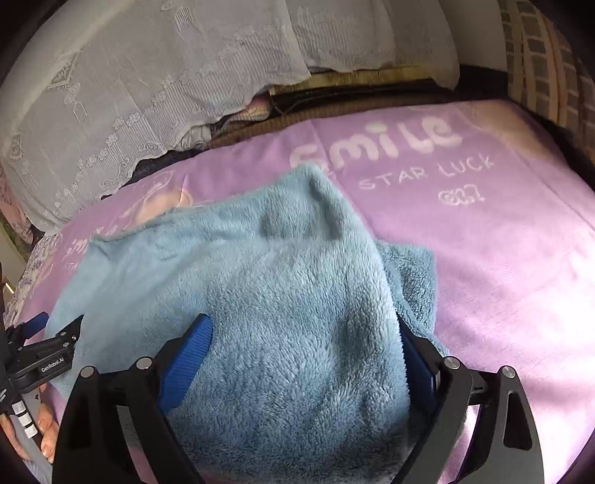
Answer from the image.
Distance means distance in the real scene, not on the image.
Say how far the spot at (x=269, y=354) is from the spot at (x=400, y=212). 167mm
camera to the spot at (x=489, y=288) distance pls 115mm
Distance of the spot at (x=289, y=411) from the lens? 73mm
So which is further, the spot at (x=368, y=102) or the spot at (x=291, y=66)? The spot at (x=368, y=102)
Find the depth of the spot at (x=469, y=337). 99mm
Need the closer of the spot at (x=269, y=354) and the spot at (x=400, y=212) to the camera. The spot at (x=269, y=354)
